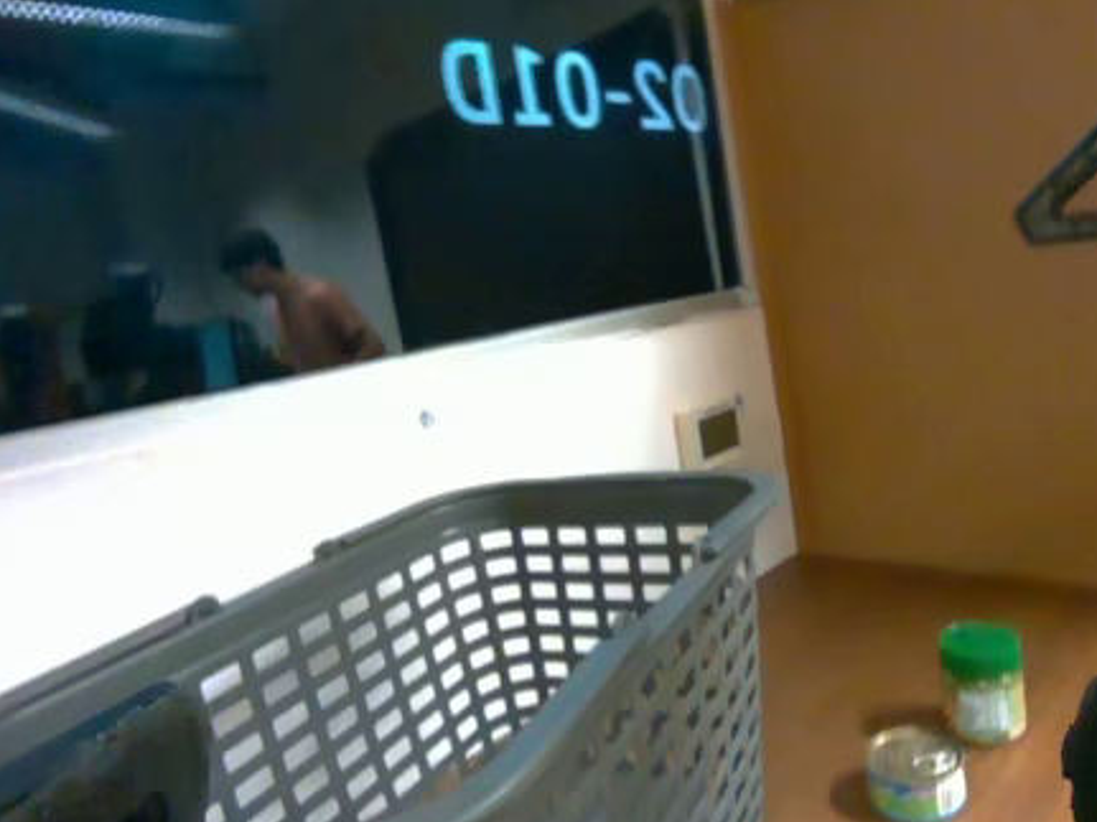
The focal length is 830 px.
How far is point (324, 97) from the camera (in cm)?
75.9
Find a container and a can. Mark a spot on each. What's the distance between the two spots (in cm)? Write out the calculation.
Container: at (981, 647), depth ≈ 69.5 cm
Can: at (912, 762), depth ≈ 63.8 cm
Gap in the image plane ≈ 10.5 cm
Depth gap = 69.5 − 63.8 = 5.7 cm
Straight-line distance = √(gap in the image plane² + depth gap²) = √(10.5² + 5.7²) = 11.9 cm
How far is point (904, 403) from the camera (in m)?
1.078
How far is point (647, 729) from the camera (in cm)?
37.9
